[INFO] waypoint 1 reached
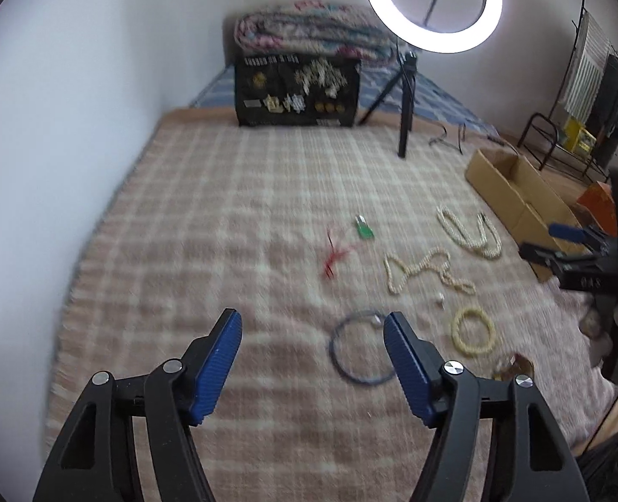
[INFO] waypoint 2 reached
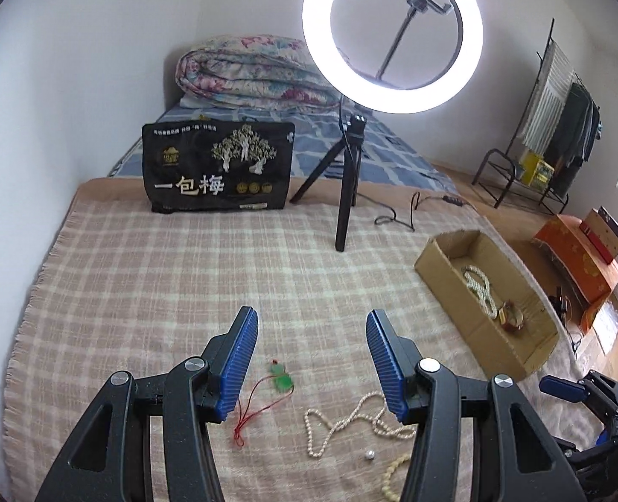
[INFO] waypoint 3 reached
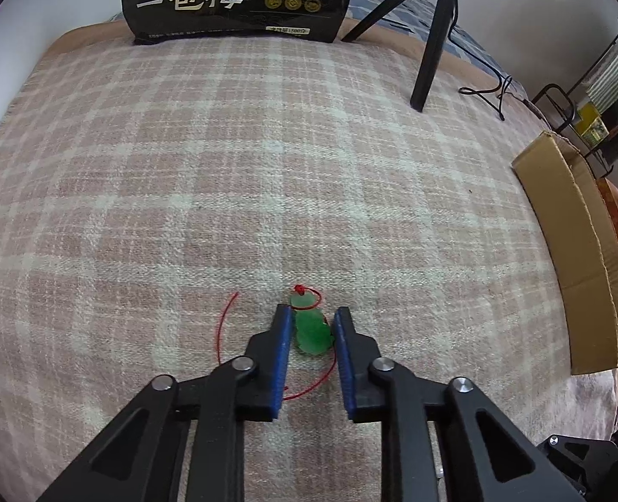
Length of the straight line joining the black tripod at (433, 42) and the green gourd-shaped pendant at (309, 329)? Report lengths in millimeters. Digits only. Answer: 263
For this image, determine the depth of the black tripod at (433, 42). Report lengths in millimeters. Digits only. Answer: 167
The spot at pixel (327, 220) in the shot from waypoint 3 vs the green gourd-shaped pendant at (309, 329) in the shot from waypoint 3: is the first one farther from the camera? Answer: yes
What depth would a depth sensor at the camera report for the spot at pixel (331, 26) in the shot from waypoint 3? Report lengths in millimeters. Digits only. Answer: 203
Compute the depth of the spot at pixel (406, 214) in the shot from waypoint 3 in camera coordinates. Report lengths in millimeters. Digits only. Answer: 154
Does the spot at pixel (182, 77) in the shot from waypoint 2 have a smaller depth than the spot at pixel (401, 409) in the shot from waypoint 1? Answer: no
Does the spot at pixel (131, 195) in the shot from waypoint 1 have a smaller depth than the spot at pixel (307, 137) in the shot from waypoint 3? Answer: no
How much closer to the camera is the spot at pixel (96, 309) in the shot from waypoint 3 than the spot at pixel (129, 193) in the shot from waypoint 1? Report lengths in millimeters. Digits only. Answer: 220
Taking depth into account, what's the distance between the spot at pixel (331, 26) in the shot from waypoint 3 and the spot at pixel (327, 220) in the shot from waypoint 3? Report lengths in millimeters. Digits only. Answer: 230
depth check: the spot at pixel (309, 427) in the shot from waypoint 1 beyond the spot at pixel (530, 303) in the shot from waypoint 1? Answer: no
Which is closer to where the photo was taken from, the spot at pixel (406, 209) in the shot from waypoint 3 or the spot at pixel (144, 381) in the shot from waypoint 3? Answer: spot at pixel (144, 381) in the shot from waypoint 3
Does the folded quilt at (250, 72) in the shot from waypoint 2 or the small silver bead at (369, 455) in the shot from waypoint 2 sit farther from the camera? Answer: folded quilt
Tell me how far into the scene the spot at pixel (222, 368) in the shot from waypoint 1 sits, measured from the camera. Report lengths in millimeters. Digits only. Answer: 90
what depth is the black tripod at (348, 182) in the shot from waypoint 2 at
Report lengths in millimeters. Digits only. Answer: 377
